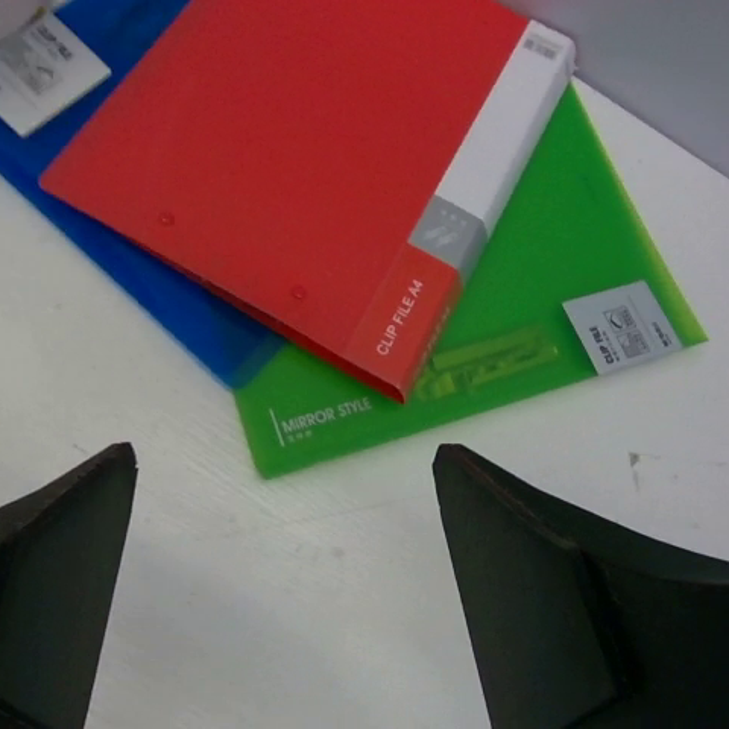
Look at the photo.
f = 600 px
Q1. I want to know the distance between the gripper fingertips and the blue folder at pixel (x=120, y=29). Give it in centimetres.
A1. 34.5

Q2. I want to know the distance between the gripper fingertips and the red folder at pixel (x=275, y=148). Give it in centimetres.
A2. 27.0

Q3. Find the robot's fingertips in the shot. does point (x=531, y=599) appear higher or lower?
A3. lower

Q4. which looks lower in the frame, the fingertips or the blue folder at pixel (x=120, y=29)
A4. the fingertips

